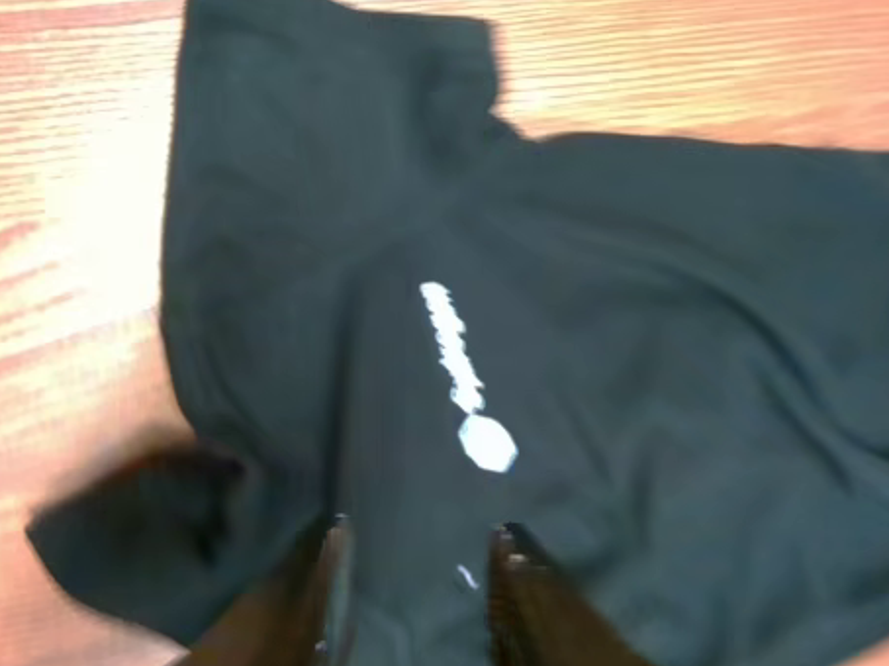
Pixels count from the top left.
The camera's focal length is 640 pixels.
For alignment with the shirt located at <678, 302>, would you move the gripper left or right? right
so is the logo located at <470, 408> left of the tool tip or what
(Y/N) N
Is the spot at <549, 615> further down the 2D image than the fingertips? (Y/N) Y
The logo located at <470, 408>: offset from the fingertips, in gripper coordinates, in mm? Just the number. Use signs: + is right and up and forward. 25, -112, 203
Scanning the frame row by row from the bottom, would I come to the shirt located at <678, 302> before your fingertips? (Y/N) N
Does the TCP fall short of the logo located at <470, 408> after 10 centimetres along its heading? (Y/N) Y
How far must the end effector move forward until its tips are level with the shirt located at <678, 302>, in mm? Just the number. 257
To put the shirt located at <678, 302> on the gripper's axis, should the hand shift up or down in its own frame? down
